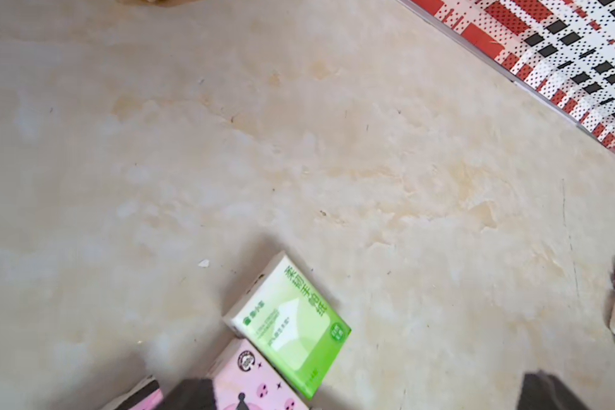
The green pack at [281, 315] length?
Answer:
7.5 centimetres
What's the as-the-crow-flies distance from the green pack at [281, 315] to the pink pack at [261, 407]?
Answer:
5.0 centimetres
